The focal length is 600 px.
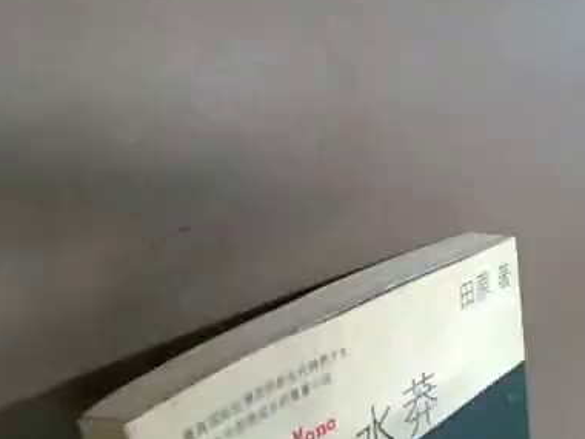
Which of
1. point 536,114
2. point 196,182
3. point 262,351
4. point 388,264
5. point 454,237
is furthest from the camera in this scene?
point 536,114

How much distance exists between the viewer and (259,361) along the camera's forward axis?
13.6 centimetres

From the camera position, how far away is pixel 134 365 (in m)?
0.16

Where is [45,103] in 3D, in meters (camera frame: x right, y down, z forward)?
(-0.057, -0.027, 0.147)

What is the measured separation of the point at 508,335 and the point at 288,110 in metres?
0.12

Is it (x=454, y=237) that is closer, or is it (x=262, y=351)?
(x=262, y=351)

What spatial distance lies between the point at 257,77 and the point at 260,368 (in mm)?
86

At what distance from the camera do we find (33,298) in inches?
5.72

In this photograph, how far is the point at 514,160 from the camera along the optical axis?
24.2 centimetres

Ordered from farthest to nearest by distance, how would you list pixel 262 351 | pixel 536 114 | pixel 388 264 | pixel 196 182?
pixel 536 114 > pixel 388 264 > pixel 196 182 > pixel 262 351

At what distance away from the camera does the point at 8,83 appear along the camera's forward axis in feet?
0.47

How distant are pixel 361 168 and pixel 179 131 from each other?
0.06 m

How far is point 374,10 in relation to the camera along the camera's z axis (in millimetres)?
201

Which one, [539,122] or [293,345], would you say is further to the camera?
[539,122]

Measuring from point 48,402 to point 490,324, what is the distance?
0.14 meters

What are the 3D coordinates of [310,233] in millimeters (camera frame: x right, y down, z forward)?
(6, 5, 188)

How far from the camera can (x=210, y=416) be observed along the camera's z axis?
125 millimetres

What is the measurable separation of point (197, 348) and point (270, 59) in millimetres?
87

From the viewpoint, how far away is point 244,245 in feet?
0.58

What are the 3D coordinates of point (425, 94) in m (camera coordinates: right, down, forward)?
(0.048, -0.044, 0.214)

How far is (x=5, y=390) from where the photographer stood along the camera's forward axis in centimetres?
14.2

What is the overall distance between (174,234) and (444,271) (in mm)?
84

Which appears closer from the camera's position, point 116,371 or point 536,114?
point 116,371
